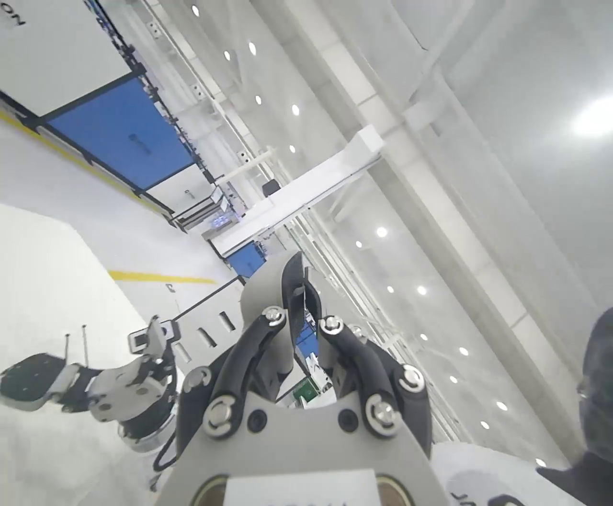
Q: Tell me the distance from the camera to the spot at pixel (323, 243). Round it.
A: approx. 5.2 m
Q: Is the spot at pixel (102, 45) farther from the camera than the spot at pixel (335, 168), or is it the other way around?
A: the spot at pixel (335, 168)
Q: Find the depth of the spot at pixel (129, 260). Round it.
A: approx. 1.7 m
